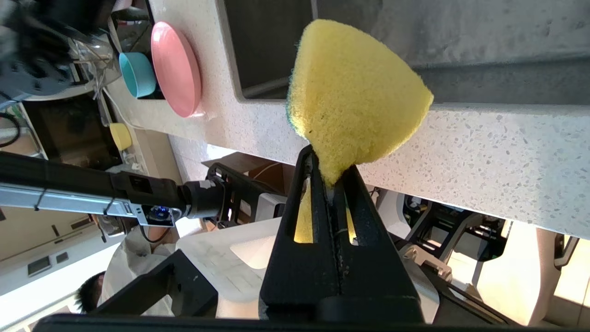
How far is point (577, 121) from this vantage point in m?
0.215

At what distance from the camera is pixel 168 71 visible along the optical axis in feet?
2.293

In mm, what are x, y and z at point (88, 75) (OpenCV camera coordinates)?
(-814, -361, 1156)

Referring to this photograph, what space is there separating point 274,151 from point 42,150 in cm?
125.4

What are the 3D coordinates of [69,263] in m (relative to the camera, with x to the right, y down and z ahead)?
(-2.435, 1.030, 3.173)

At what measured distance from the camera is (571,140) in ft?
0.722

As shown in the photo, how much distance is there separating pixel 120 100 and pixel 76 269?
9.696 feet

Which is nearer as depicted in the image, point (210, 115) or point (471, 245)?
point (210, 115)

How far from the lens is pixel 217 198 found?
0.691m

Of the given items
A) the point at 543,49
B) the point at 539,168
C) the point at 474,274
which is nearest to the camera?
the point at 539,168

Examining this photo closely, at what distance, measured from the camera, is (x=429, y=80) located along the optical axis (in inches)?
15.74

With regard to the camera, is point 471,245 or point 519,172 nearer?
point 519,172

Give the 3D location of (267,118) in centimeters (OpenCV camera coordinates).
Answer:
(-4.8, -8.2, 49.3)

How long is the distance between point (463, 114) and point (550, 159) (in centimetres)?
7.4

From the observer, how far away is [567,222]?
0.237 metres

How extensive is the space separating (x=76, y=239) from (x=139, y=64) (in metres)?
3.659

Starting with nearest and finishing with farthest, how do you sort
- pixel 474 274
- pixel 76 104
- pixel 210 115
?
1. pixel 210 115
2. pixel 474 274
3. pixel 76 104

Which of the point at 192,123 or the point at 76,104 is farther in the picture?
the point at 76,104

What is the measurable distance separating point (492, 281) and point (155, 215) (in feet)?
3.527

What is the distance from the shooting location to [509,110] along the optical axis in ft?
0.801

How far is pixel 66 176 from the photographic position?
0.431m

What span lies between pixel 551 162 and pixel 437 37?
0.914 feet

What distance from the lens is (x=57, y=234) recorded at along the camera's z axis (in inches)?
134.36
